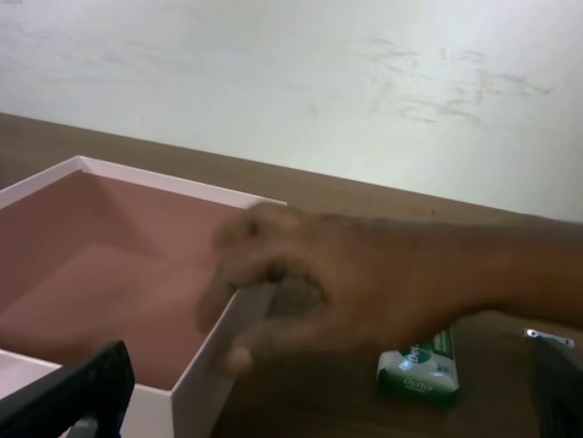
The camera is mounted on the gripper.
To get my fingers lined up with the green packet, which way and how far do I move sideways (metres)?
right: 0.068
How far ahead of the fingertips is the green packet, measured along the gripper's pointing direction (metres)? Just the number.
0.141
